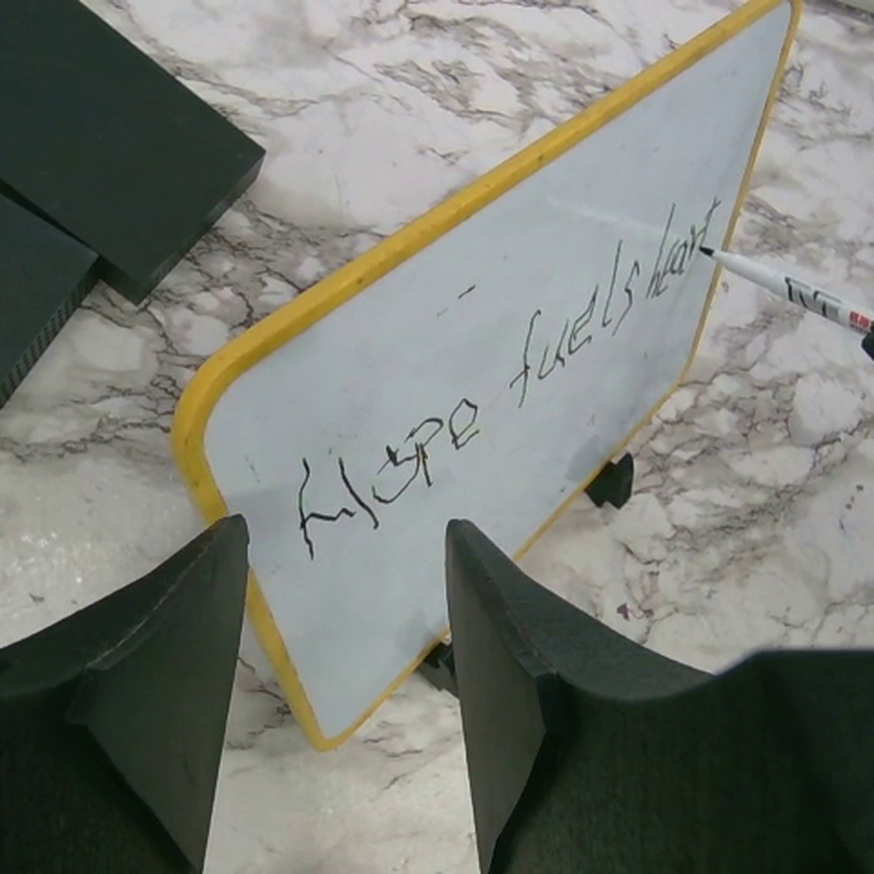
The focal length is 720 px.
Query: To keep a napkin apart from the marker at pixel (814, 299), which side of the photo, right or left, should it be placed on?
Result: Left.
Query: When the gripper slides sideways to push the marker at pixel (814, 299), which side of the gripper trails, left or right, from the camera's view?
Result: Left.
